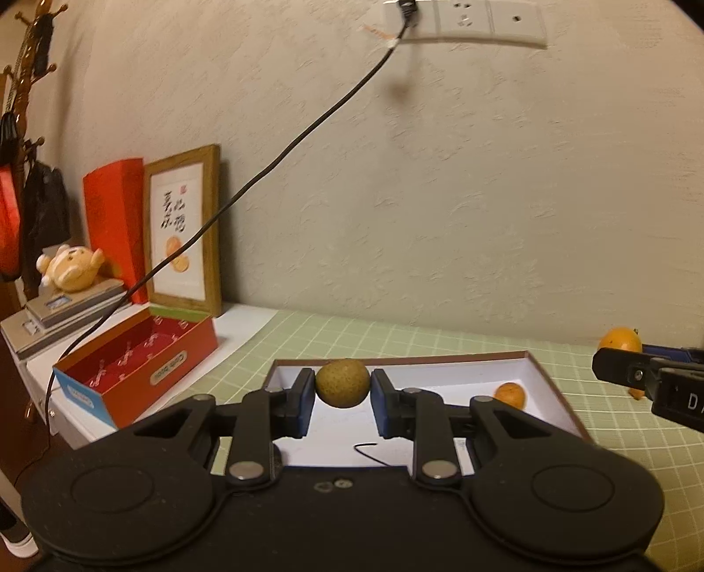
Input: For this photo, is the surface at (335, 81) or the surface at (470, 41) closer to the camera?
Output: surface at (470, 41)
Input: How do the surface at (163, 63) and the surface at (434, 148) compare, which is closer to the camera?
Output: surface at (434, 148)
Input: depth from camera for the surface at (478, 341)
In millimetres, please.
Output: 489
